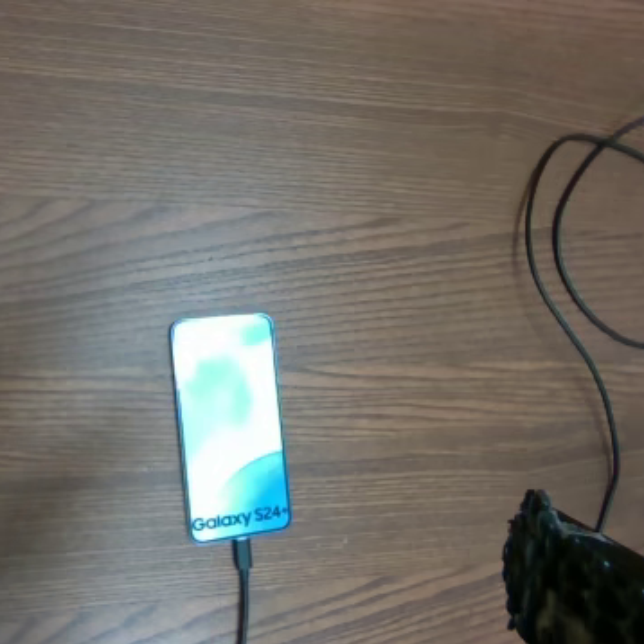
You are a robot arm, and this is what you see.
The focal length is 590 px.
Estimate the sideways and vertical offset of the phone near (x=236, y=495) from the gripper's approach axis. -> left: 0.003 m and down: 0.221 m
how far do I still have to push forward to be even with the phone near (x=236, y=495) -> 0.251 m
